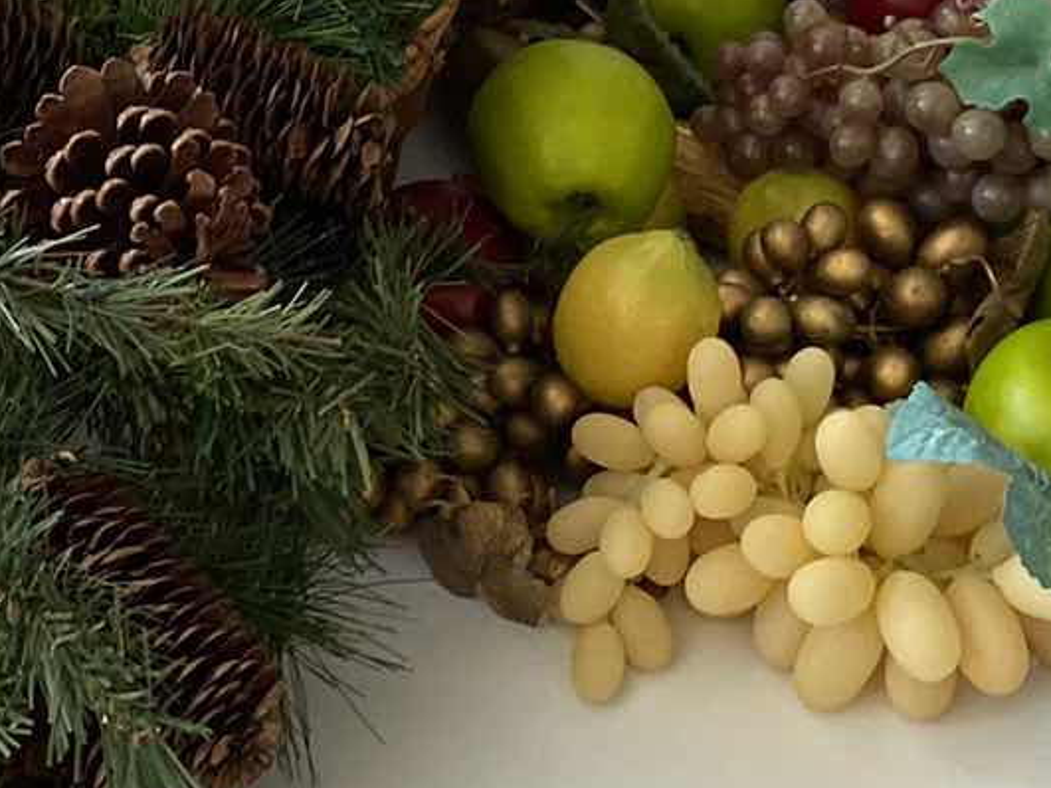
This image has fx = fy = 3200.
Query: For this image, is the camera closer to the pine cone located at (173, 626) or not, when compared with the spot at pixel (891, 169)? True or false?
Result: True.
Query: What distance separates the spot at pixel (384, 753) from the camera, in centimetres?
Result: Its depth is about 110.8 centimeters.
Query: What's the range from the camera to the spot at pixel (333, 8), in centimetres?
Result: I'd say 110.8 centimeters.
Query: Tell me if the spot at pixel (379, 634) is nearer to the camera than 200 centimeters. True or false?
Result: True.
